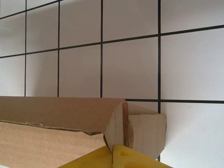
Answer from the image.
Q1. What's the depth of the point at (x=152, y=20) in this frame? Round it.
A1. approx. 27 cm

Q2. what is distance between the point at (x=84, y=12) and the point at (x=161, y=156)
Round it.
A2. approx. 28 cm

Q3. From this vantage point, how far off is the point at (x=121, y=1)? Round it.
A3. approx. 29 cm

Q4. Which has the larger distance to the camera, the point at (x=161, y=156) or the point at (x=84, y=12)?
A4. the point at (x=84, y=12)

Q5. Estimate how far the point at (x=41, y=9) lies from the point at (x=157, y=60) in the physical scene. Round it.
A5. approx. 28 cm

Q6. How far back from the lens is the point at (x=157, y=60)? Round it.
A6. approx. 26 cm

Q7. What depth would a depth sensor at the camera report for the point at (x=221, y=1)? Round it.
A7. approx. 23 cm

Q8. How far away from the viewer does the point at (x=41, y=9) sit? Round it.
A8. approx. 37 cm

